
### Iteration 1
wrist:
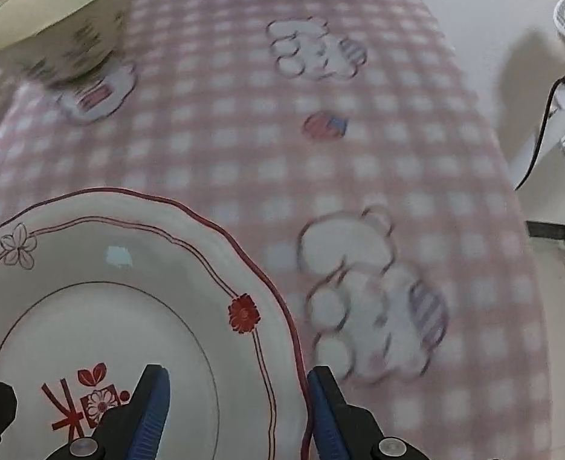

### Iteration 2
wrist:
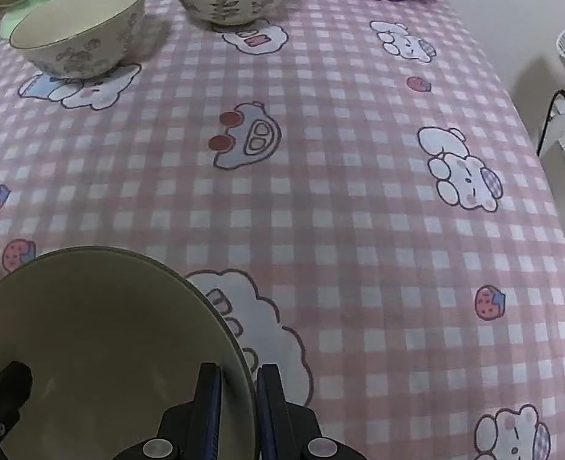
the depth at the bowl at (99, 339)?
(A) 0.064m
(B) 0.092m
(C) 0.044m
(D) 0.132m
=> (D)
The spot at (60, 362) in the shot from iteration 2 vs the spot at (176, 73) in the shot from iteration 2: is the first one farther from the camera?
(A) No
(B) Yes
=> (A)
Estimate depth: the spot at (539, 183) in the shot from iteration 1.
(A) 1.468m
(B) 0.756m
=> (B)
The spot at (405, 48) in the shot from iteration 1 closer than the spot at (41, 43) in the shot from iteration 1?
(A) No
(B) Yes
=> (A)
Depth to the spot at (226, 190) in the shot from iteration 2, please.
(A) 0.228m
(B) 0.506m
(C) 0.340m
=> (A)
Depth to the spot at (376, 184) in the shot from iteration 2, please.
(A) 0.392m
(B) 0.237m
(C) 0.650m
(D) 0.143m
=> (B)
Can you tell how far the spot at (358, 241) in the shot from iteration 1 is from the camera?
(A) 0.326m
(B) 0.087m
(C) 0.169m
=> (C)
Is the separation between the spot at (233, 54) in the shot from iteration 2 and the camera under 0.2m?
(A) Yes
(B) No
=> (B)
